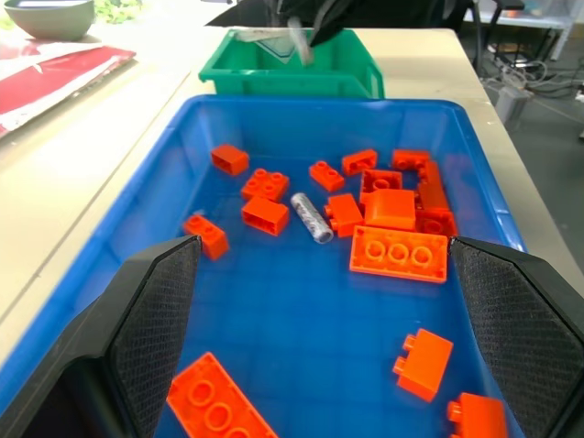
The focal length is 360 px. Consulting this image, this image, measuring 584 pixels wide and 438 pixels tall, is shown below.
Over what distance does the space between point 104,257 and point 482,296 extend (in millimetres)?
179

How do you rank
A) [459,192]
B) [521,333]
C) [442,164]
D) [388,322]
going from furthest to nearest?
[442,164] > [459,192] > [388,322] > [521,333]

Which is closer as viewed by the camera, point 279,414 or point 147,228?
point 279,414

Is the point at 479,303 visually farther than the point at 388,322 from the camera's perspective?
No

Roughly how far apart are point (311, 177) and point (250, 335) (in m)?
0.15

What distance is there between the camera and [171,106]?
0.45m

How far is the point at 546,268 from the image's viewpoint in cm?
7.2

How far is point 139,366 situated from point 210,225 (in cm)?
18.4

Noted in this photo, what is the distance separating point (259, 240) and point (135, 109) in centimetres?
29.7

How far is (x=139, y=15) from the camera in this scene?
803 mm

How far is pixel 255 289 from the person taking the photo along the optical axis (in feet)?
0.75

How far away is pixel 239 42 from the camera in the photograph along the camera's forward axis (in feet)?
1.28

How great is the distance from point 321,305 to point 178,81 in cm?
41.8

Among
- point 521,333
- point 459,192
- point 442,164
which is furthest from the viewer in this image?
point 442,164

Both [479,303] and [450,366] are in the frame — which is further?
[450,366]

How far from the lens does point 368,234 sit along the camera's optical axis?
0.24m

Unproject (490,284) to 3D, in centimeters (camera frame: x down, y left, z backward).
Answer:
(1.5, -4.5, -8.0)

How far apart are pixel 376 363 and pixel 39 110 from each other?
44.9 cm

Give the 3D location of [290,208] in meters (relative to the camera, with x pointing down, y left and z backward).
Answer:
(-0.008, 0.002, -0.280)

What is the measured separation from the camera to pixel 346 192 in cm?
28.9

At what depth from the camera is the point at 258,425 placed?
0.16 meters

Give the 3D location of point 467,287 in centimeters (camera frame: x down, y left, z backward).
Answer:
(1.7, -4.4, -9.1)

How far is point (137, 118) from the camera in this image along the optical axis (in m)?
0.43
